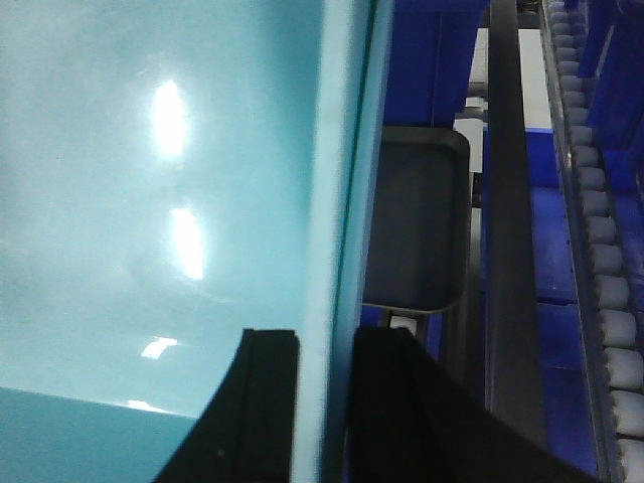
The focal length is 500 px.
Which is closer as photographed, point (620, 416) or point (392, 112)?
point (620, 416)

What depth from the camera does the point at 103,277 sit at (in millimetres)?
197

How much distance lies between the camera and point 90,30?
18.0 centimetres

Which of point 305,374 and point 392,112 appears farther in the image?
point 392,112

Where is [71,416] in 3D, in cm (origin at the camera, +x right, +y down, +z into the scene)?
(-10.5, 8.1, 21.1)

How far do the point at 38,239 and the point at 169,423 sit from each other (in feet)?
0.30

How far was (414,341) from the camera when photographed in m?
0.10

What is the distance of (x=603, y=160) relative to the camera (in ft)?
1.72

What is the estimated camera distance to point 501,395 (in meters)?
0.35

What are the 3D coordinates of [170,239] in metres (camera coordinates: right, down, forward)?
(-0.057, 0.006, 0.187)

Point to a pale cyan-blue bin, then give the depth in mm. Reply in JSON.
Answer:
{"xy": [151, 201], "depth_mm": 186}

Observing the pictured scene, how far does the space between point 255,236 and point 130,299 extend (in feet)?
0.19

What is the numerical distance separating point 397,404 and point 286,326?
114 mm

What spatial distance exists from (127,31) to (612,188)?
0.48 metres

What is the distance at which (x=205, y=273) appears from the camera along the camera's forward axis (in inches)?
7.31

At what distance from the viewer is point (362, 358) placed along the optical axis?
0.10 m

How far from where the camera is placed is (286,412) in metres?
0.08

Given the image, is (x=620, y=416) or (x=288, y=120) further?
(x=620, y=416)
